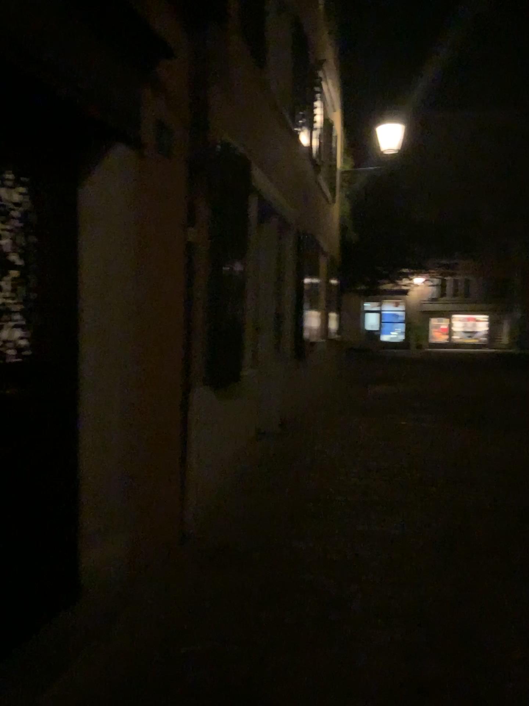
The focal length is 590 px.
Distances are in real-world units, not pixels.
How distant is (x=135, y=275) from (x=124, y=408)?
1.95 ft

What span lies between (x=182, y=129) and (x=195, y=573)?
2.27 m

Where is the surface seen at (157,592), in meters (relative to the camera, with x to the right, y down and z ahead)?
(-0.49, 1.14, 2.71)

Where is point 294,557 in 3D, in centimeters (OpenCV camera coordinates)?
(17, 114, 318)

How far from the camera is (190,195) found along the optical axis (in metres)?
3.18

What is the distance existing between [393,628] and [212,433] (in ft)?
5.36

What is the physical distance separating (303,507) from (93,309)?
6.95 feet

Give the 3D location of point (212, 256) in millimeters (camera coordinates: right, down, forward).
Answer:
(-302, -523, 3471)

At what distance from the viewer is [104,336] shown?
8.48ft

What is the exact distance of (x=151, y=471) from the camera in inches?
110

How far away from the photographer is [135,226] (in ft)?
8.59

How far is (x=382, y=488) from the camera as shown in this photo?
4.38 metres

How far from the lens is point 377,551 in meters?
3.28

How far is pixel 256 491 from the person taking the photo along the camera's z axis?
4254mm

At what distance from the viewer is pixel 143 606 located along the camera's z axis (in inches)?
102

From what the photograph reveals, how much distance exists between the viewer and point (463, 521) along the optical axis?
12.3 ft

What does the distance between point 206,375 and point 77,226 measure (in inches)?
51.0
